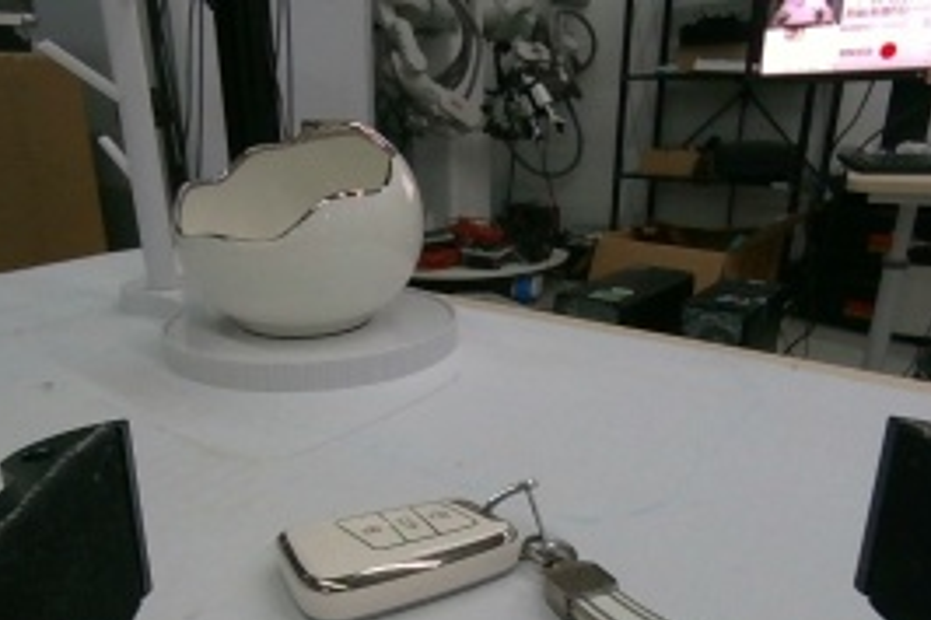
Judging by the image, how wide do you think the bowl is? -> 0.130 meters
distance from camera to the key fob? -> 0.210 meters
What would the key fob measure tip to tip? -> 0.068 meters
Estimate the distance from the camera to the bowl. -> 0.358 meters
